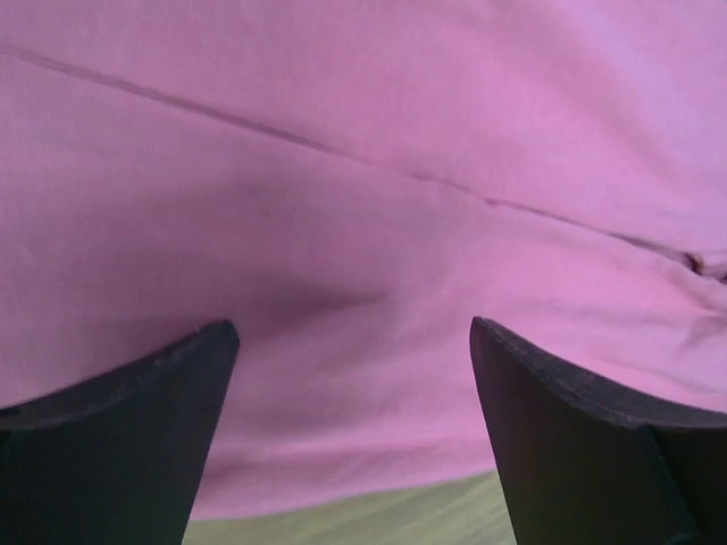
How far is the spot at pixel (458, 144) from me, looking through this camera? A rough figure will do. Answer: Roughly 16 cm.
How far is the spot at pixel (47, 153) from me, looking through this camera? A rough figure will do. Answer: Roughly 12 cm.
How far is the spot at pixel (61, 295) from me, looking through this camera? A rough figure will do. Answer: Roughly 13 cm.
How far is the spot at pixel (359, 160) from me, looking through this camera? A rough figure will do. Answer: Roughly 15 cm.
How far is the spot at pixel (105, 89) from me, looking through this camera? A rough figure will do. Answer: Roughly 12 cm.
How far is the spot at pixel (202, 74) from me, looking through this camera? A rough figure will do. Answer: Roughly 13 cm.
